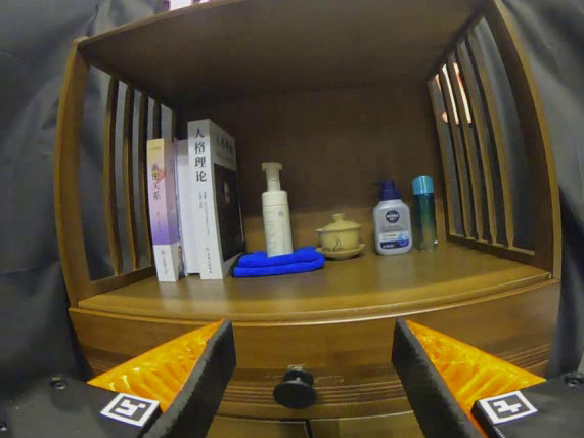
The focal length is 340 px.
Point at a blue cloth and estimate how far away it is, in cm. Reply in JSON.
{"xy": [258, 264], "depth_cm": 46.6}
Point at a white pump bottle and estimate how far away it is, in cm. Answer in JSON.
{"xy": [276, 218], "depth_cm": 54.3}
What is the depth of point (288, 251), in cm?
54.0
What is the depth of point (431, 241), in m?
0.55
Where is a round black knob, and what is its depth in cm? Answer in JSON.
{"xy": [295, 390], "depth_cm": 22.8}
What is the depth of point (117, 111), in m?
0.46
